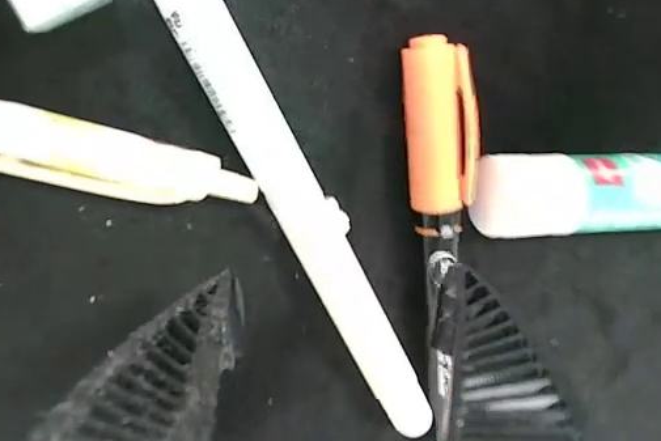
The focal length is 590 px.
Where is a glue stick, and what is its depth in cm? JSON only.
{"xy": [538, 194], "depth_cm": 14.3}
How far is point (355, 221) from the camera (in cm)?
15.3
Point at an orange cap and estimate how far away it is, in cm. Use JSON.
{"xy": [439, 90], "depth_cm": 13.7}
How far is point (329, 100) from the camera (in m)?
0.144
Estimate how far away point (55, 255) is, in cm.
13.5
